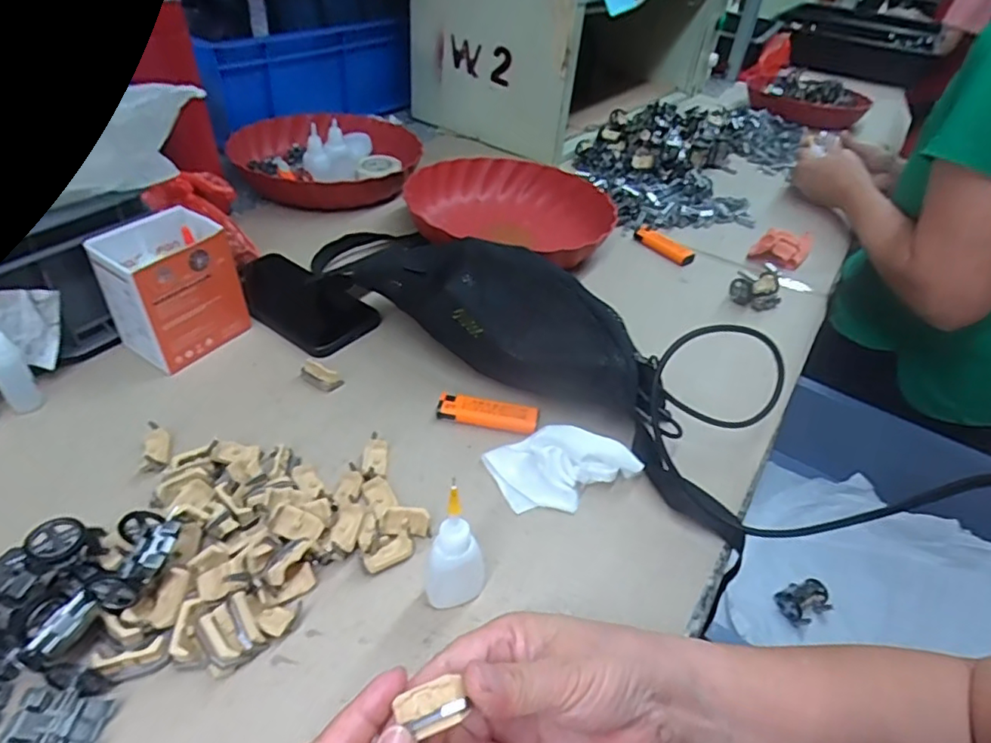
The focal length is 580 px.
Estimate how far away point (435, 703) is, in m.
0.23
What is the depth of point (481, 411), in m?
0.45
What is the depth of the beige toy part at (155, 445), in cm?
41.2
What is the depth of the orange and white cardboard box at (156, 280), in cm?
48.8
